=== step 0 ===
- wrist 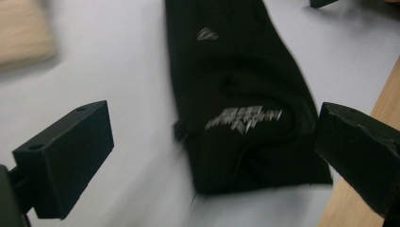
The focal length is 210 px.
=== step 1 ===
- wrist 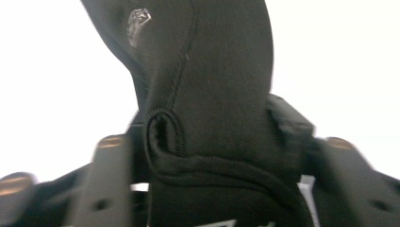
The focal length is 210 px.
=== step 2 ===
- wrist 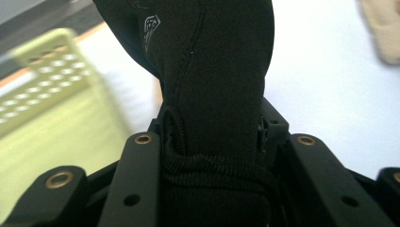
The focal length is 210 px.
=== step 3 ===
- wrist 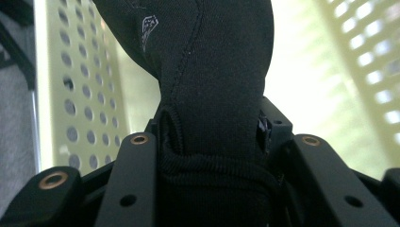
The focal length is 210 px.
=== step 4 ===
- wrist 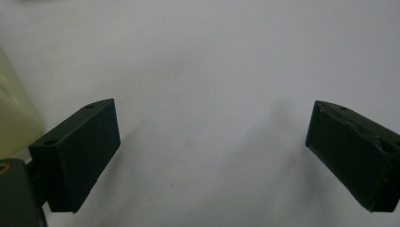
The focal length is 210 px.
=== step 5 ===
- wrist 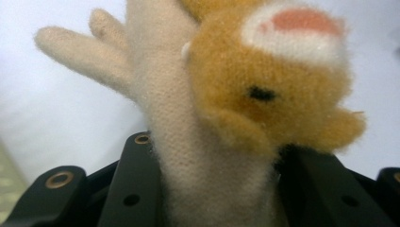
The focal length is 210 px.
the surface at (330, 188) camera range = 5.7 centimetres
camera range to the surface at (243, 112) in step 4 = 11.5 centimetres
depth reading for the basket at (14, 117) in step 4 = 8.9 centimetres
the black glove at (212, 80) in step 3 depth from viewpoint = 7.5 centimetres
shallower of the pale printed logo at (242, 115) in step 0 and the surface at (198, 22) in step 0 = the pale printed logo at (242, 115) in step 0
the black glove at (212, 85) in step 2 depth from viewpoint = 7.9 centimetres
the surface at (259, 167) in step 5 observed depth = 6.6 centimetres
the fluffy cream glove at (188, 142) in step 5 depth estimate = 6.6 centimetres
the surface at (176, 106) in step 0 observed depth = 16.8 centimetres
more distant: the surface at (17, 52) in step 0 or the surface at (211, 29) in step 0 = the surface at (211, 29) in step 0
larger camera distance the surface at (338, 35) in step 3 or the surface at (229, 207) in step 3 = the surface at (338, 35) in step 3
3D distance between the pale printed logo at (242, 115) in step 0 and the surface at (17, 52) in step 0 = 17.2 centimetres
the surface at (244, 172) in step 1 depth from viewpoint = 7.8 centimetres
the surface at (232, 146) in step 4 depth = 10.6 centimetres
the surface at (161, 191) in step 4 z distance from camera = 9.5 centimetres
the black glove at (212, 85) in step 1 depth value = 8.7 centimetres
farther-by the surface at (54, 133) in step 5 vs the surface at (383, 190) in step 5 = 13.2 centimetres
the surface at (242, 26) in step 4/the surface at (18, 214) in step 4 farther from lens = the surface at (242, 26) in step 4
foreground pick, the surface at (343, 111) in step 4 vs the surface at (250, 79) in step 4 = the surface at (343, 111) in step 4
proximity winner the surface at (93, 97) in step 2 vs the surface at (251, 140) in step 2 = the surface at (251, 140) in step 2
